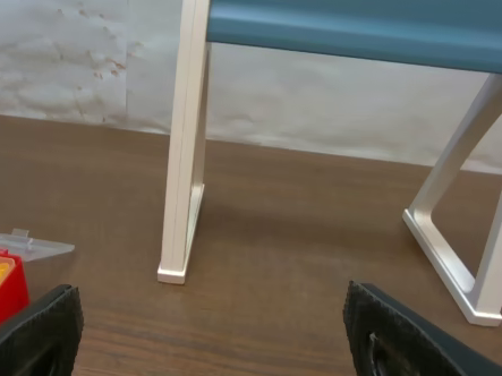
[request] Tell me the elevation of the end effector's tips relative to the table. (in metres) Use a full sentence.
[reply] The fingertips are 0.186 m off the table.
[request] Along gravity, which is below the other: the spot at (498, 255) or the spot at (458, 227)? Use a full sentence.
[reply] The one that's lower is the spot at (458, 227).
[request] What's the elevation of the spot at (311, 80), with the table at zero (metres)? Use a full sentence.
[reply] Measured up from the table, the spot at (311, 80) is at 0.118 m.
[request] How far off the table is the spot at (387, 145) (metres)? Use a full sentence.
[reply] Measured up from the table, the spot at (387, 145) is at 0.026 m.
